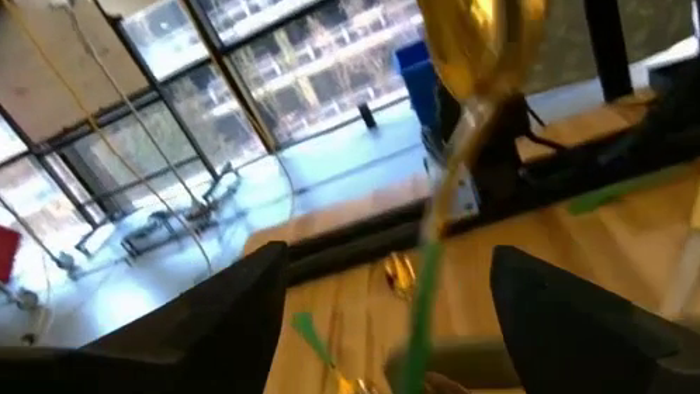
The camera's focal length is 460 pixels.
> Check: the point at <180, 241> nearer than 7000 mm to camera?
Yes
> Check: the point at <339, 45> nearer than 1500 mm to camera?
No
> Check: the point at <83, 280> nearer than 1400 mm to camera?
No
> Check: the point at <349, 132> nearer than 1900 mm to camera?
No
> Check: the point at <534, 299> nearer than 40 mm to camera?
No
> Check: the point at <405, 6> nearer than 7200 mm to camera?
Yes
